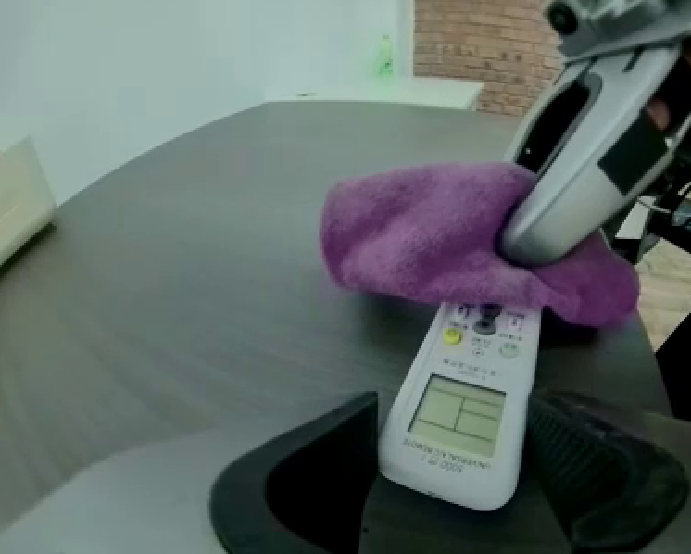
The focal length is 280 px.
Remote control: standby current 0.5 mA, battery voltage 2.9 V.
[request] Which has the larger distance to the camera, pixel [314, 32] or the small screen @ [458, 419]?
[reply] pixel [314, 32]
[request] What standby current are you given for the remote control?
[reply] 0.5 mA
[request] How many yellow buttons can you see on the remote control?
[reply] You can see one yellow button on the remote control.
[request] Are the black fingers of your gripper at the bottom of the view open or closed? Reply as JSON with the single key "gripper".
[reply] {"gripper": "open"}
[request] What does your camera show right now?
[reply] A white remote control lies on a dark table between black gripper fingers, while another robotic gripper holds a purple cloth over its far end.
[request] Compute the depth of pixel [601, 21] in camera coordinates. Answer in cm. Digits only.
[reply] 5.7
